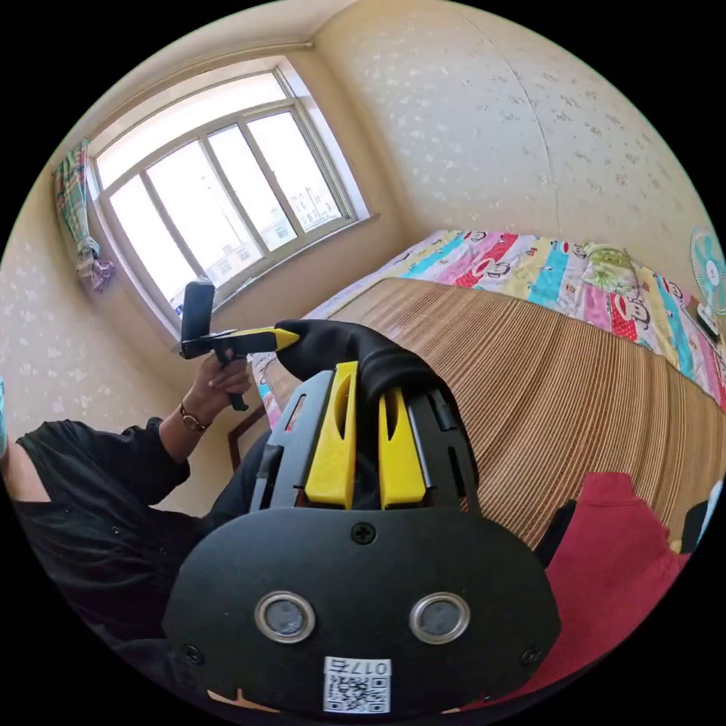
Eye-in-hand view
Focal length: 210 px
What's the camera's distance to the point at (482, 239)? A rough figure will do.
117 cm
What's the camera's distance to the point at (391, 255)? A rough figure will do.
191 cm
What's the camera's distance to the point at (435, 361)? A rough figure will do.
65 cm
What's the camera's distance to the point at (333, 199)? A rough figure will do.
163 cm
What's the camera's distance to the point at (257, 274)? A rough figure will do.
154 cm
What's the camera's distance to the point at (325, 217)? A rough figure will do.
168 cm
